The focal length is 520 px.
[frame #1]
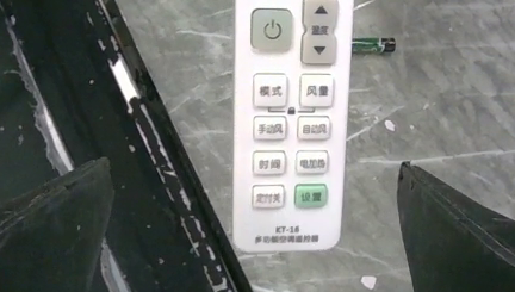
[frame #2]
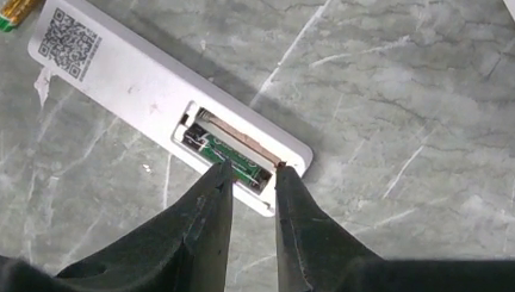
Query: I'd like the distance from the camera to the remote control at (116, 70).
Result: 24.6 cm.
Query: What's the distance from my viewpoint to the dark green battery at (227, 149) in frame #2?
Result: 24.2 cm.
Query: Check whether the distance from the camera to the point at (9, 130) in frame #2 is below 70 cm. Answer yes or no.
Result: Yes.
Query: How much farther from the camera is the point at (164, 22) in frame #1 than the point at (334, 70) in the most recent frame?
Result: 12.2 cm.
